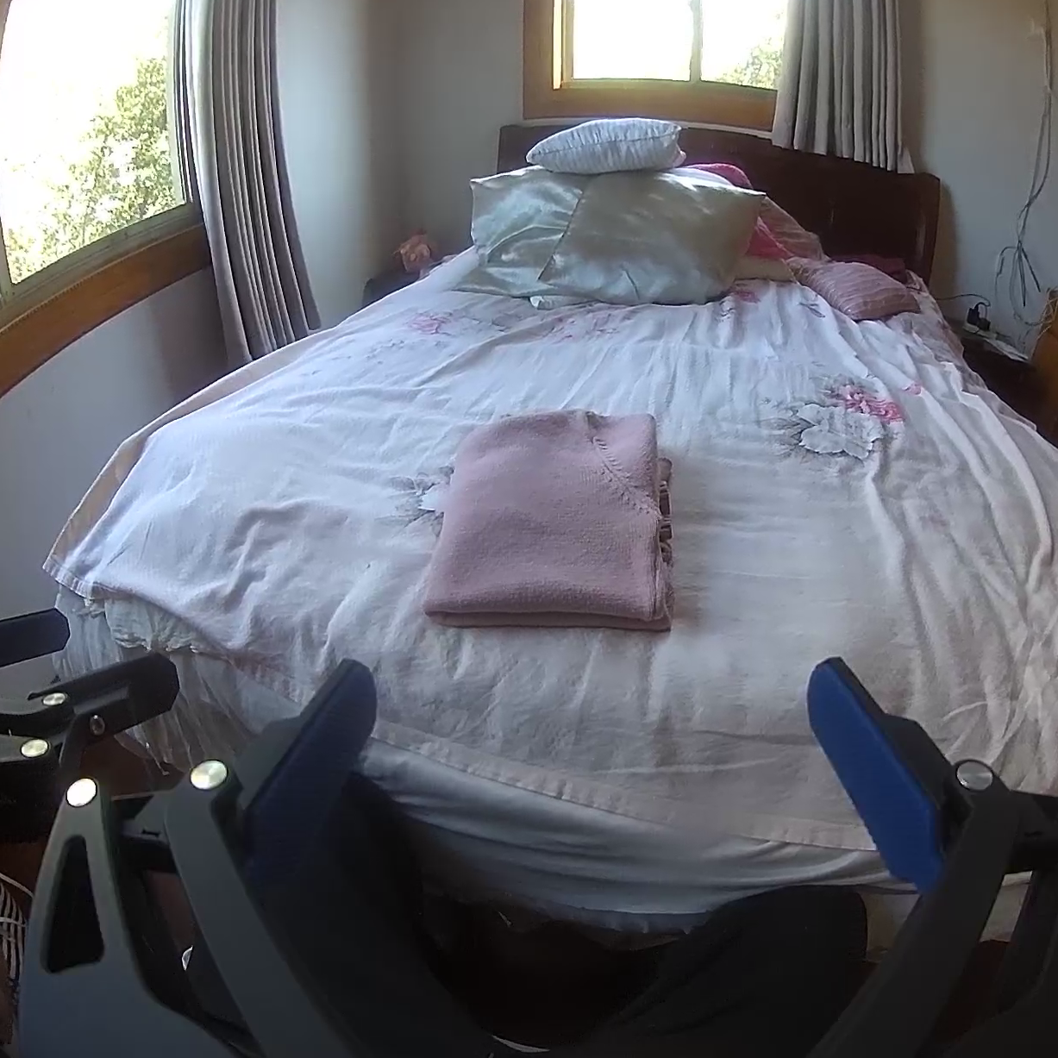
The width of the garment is 0.21m.
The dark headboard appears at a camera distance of 1.56m.
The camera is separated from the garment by 0.48m.
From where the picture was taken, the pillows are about 1.10m away.
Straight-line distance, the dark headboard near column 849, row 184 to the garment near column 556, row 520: 1.97m.
